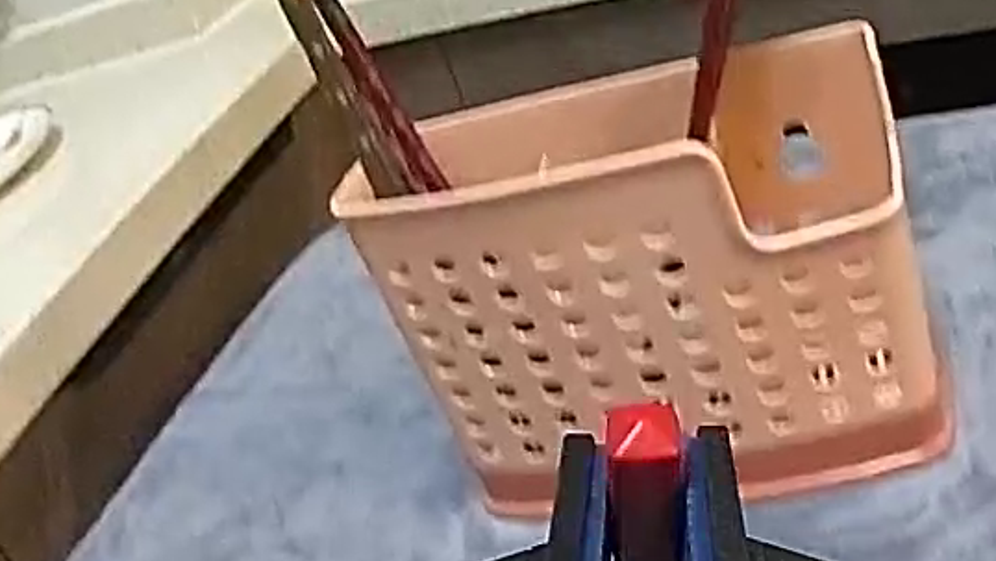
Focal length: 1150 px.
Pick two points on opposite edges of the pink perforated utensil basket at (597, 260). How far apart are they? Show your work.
Real span ≈ 18.0 cm
Edge pixels: (410, 344), (912, 238)
Span in the image = √((912 - 410)² + (344 - 238)²) = 513 px
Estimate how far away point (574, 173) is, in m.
0.35
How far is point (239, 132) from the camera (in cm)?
76.7
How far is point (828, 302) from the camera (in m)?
0.37
